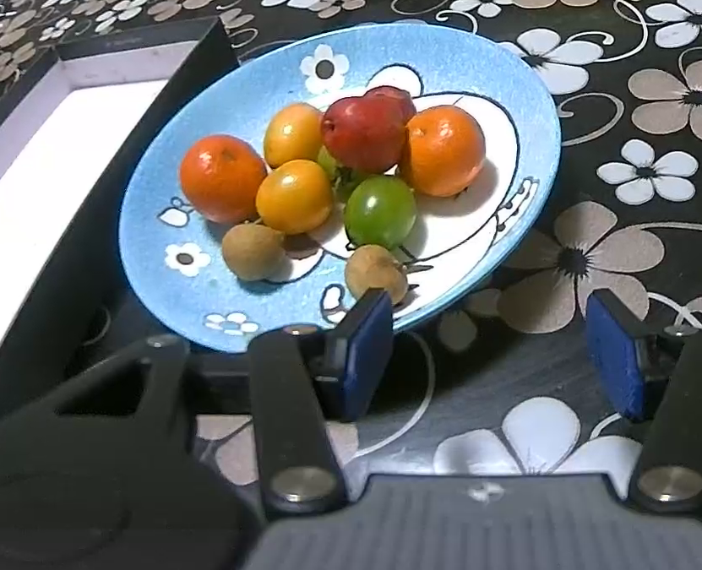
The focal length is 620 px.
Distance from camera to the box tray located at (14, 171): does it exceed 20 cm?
Yes.

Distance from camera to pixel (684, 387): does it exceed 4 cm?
Yes.

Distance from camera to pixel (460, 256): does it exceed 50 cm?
No.

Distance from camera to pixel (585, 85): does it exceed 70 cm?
No.

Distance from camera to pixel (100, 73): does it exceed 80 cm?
No.

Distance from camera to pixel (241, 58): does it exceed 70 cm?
No.

